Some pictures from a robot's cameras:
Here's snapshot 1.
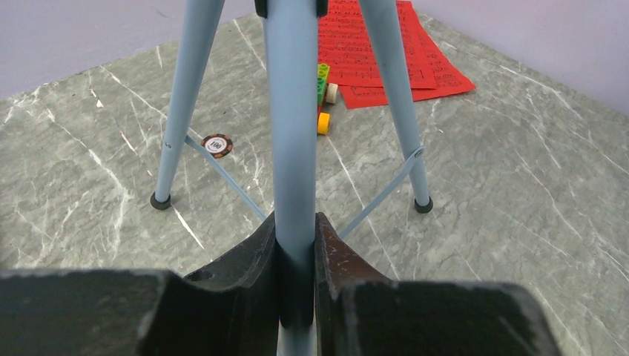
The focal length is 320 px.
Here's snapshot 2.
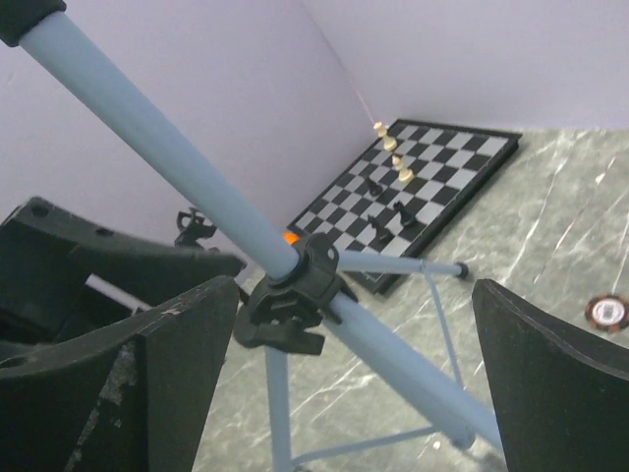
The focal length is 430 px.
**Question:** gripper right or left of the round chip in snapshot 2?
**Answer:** Left.

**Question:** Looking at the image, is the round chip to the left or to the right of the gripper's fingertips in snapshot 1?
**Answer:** Left.

